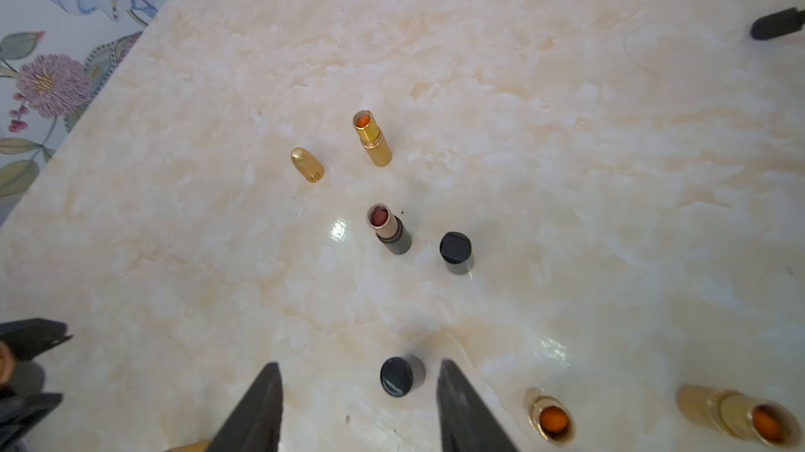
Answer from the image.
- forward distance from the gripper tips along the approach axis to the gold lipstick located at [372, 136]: 19.2 centimeters
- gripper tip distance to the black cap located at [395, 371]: 11.5 centimeters
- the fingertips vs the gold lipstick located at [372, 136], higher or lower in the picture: Lower
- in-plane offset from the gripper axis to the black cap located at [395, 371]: Right: 2.0 centimeters; down: 8.8 centimeters
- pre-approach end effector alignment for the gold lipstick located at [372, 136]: Right: 0.8 centimeters; up: 0.5 centimeters
